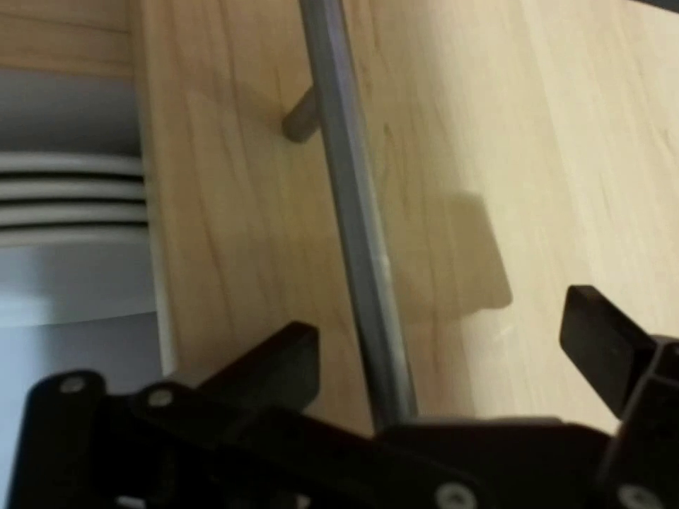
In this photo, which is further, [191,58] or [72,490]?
[191,58]

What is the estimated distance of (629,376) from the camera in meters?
0.129

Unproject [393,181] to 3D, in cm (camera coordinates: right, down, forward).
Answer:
(1.8, -2.5, 17.7)

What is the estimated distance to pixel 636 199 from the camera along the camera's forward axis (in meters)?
0.239

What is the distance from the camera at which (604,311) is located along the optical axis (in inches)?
5.53

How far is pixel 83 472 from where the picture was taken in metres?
0.080

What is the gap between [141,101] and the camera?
0.149 metres

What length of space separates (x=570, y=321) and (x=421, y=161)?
72 millimetres

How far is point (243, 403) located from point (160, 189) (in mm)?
69

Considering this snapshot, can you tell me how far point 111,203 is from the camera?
0.562 ft

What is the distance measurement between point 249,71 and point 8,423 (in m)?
0.305

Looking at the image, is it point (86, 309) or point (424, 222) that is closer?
point (424, 222)

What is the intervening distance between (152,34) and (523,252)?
14.6 cm

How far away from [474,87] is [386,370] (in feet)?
0.432

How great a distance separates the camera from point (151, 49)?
148 millimetres

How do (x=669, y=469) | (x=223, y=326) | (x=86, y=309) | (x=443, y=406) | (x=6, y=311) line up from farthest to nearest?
(x=86, y=309)
(x=6, y=311)
(x=443, y=406)
(x=223, y=326)
(x=669, y=469)

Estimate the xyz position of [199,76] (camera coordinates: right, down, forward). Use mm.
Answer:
(-42, -53, 153)

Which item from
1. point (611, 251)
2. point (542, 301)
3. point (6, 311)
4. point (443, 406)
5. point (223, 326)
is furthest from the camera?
point (6, 311)

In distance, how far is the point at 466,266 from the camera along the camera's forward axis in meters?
0.183

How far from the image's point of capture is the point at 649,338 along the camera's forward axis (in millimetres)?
128

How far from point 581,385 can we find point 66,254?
0.193 meters

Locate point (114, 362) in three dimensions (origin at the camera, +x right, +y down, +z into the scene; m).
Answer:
(-0.161, 0.077, 0.369)
